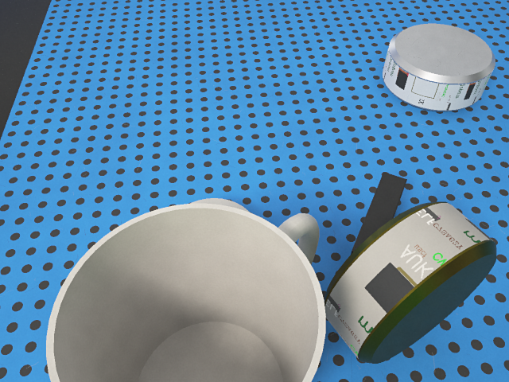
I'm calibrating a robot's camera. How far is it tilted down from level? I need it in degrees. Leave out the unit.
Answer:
50
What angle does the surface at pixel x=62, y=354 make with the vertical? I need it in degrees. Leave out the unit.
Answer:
4
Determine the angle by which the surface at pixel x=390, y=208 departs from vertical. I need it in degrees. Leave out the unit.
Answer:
89
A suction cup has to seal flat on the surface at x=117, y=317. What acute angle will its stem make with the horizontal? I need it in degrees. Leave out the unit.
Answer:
5
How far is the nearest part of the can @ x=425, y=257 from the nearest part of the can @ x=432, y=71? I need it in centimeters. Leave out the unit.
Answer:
15.1
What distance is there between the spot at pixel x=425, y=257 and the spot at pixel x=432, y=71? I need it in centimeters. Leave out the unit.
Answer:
21.6
